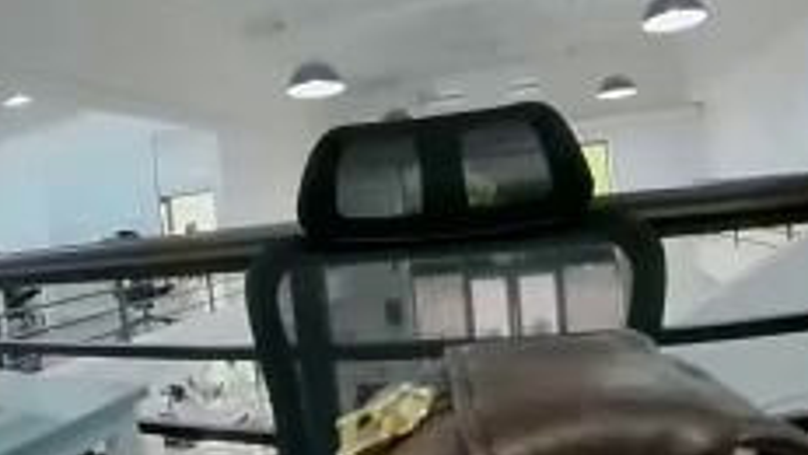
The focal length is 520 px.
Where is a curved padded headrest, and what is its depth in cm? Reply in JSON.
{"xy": [501, 169], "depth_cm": 63.9}
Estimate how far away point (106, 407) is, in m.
0.852
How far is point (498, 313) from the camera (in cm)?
61.8
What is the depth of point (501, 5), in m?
5.002
